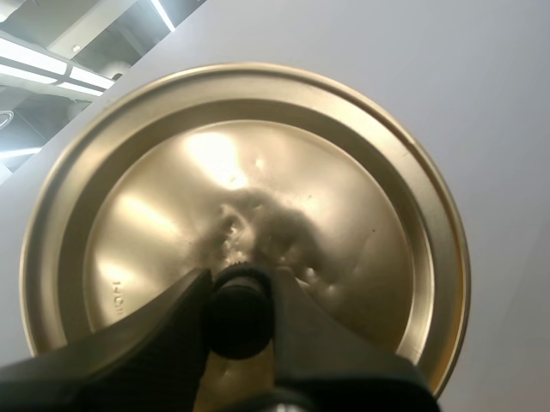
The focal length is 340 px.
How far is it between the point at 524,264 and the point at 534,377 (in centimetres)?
20.1

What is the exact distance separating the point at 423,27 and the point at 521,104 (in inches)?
6.14

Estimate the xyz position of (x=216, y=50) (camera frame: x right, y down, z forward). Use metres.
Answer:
(-0.079, -0.188, 0.402)

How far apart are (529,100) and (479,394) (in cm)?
43.9

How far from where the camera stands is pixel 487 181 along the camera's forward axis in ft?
1.412

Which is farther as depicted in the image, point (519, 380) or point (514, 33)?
point (519, 380)

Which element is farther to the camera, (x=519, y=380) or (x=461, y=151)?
(x=519, y=380)

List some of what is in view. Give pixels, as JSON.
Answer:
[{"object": "golden lid", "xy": [259, 172]}]

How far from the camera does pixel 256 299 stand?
113 mm

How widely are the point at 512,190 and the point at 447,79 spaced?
173 mm

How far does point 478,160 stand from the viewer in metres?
0.422

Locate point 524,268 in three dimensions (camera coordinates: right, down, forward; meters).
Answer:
(0.346, 0.090, 0.470)

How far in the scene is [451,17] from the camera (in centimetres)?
39.0

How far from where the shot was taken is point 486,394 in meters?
0.519

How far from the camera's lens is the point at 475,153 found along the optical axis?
0.419 metres

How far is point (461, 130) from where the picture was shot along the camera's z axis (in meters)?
0.410

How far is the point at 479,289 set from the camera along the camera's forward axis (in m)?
0.470
